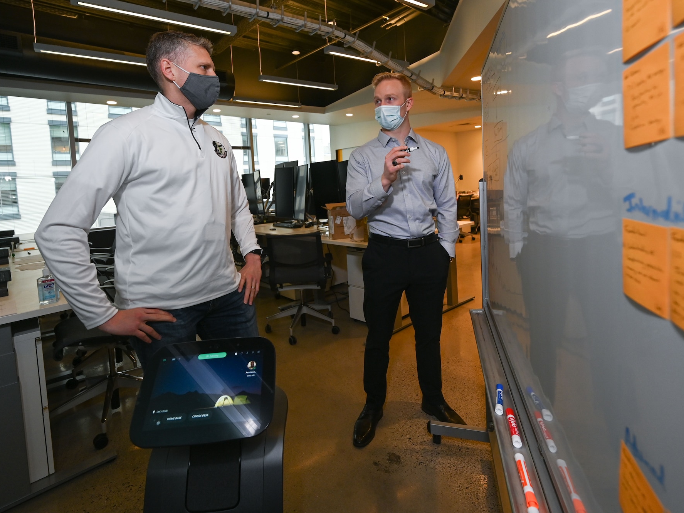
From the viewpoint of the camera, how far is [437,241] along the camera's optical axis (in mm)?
1976

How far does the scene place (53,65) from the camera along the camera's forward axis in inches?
204

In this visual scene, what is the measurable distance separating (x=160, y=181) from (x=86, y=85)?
6.66 metres

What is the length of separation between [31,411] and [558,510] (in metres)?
2.04

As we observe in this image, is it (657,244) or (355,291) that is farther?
(355,291)

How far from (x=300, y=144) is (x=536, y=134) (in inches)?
409

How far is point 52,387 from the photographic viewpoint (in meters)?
2.69

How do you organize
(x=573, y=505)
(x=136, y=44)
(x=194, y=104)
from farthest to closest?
(x=136, y=44) → (x=194, y=104) → (x=573, y=505)

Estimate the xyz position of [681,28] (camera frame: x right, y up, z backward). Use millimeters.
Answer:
(295, 198, -354)

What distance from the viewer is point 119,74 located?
560 cm

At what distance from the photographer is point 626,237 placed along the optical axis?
18.4 inches

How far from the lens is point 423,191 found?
194 centimetres

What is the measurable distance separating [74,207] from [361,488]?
1565mm

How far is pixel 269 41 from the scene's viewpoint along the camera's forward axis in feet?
25.7

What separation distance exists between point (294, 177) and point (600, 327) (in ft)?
13.5

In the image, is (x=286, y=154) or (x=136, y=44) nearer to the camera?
(x=136, y=44)

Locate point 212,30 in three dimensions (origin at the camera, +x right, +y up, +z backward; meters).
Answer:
(-1.48, 2.57, -4.49)

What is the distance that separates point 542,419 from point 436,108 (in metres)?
9.13

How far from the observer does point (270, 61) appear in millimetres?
8668

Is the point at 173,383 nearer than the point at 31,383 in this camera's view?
Yes

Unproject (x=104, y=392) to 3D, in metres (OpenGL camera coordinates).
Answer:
(-1.47, -0.84, -2.42)

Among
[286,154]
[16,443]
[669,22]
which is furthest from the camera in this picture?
[286,154]

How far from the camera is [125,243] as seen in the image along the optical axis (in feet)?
3.84
